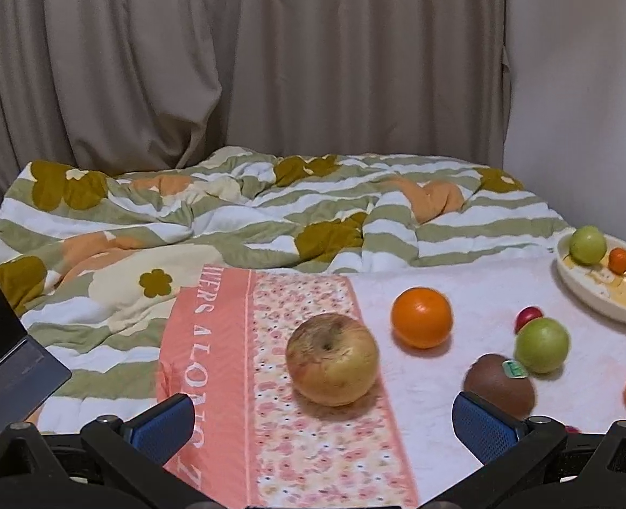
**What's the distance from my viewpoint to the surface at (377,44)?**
1.34 metres.

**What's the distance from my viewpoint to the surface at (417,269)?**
0.49 metres.

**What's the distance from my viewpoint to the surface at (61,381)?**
0.56 metres.

